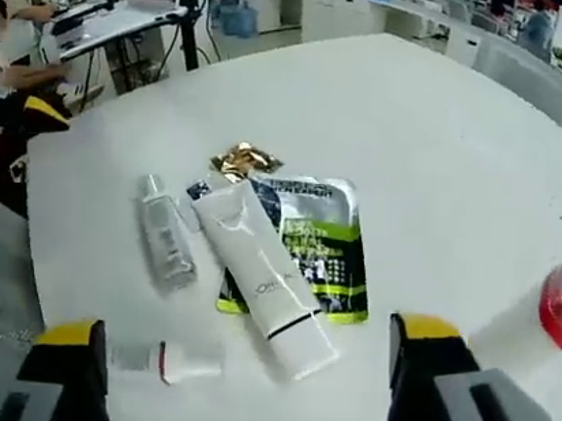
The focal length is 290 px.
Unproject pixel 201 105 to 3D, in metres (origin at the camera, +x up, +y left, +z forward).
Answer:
(0.167, 0.125, 0.423)

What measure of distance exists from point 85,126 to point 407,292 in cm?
51.0

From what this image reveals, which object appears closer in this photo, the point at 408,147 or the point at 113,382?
the point at 113,382

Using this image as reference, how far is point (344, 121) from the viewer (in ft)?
1.318

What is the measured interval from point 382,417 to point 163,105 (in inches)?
19.68

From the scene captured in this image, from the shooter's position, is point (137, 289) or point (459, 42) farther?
point (459, 42)

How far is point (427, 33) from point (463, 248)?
16.041 ft

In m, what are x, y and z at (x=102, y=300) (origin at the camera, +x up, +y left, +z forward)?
(-0.080, 0.149, 0.202)

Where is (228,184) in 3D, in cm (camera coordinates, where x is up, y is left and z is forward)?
(2.8, 5.6, 30.2)

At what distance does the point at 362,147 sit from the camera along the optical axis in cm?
36.1

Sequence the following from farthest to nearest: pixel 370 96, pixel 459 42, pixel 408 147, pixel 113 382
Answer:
pixel 459 42 > pixel 370 96 > pixel 408 147 > pixel 113 382

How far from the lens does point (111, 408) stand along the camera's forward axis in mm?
144

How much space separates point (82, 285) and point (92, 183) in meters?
0.145

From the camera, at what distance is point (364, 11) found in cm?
201.3

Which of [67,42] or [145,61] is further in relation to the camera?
[145,61]

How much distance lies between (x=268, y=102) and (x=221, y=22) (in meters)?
3.439

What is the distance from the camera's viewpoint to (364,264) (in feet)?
0.788

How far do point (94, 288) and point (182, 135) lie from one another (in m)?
0.236

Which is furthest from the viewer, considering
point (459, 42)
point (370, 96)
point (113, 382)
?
point (459, 42)

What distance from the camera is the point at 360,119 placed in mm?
412

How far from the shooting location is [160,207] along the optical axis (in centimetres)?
23.9

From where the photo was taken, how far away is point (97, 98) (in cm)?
128.4

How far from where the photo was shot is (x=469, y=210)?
294 mm
